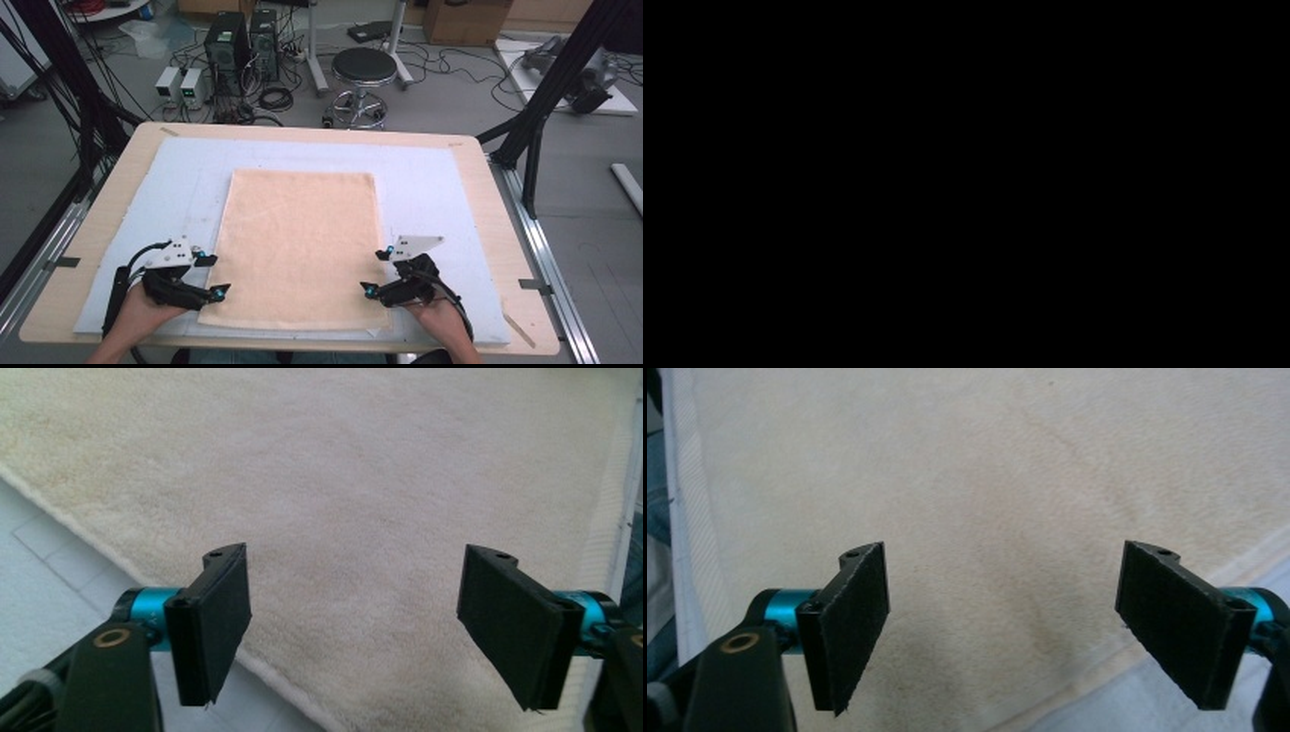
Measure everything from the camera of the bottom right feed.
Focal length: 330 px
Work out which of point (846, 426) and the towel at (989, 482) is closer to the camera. towel at (989, 482)
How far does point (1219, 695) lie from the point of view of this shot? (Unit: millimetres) 64
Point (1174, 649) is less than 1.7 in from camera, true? no
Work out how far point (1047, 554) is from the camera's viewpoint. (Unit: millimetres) 143
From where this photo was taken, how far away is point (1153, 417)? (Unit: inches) 7.4
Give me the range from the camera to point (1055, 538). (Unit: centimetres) 14.7
